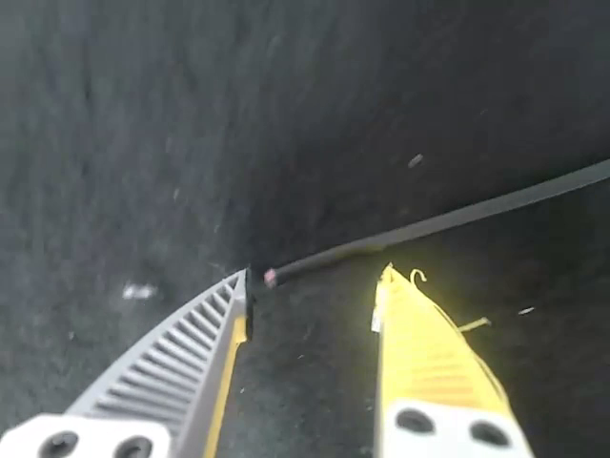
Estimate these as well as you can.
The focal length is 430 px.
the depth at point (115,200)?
approx. 127 millimetres
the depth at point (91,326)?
approx. 139 millimetres
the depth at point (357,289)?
approx. 134 millimetres
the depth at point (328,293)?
approx. 135 millimetres
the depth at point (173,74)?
approx. 116 millimetres
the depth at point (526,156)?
approx. 122 millimetres
